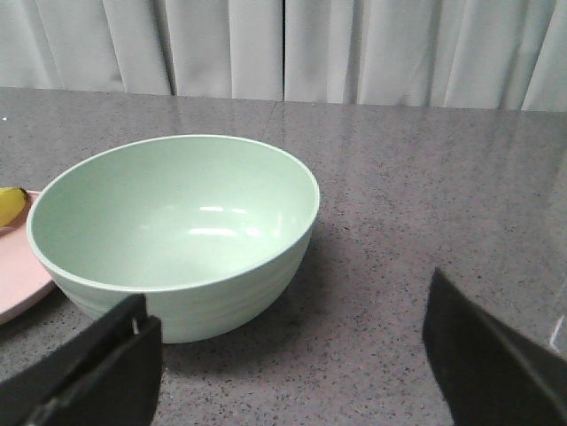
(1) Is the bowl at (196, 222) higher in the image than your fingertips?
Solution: yes
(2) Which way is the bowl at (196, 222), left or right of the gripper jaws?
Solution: left
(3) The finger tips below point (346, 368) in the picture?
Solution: no
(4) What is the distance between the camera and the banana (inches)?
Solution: 17.3
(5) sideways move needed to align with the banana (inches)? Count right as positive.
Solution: -10.5
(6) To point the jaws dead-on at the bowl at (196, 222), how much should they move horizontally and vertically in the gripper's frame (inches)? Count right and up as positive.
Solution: (-3.3, -3.5)
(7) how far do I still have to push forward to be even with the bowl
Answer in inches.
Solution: 10.9
